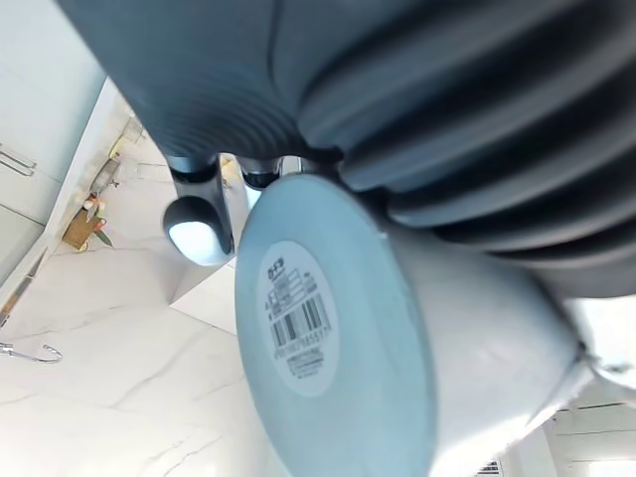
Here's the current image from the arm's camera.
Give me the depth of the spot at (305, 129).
65 millimeters.

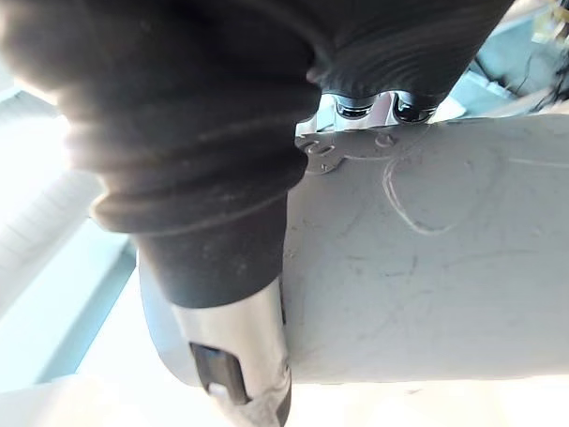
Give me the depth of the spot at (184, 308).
69 millimeters.

